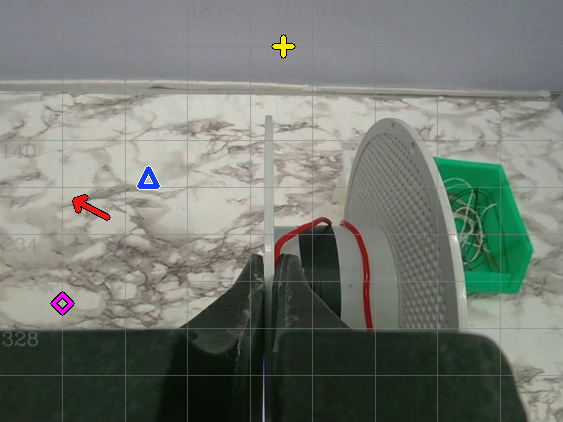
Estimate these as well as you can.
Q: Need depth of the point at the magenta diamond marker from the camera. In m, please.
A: 0.451 m.
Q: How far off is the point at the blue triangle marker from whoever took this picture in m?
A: 0.556 m.
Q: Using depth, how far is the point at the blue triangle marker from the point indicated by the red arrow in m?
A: 0.100 m.
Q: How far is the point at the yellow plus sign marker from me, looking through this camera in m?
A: 0.638 m.
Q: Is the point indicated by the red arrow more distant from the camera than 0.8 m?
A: No.
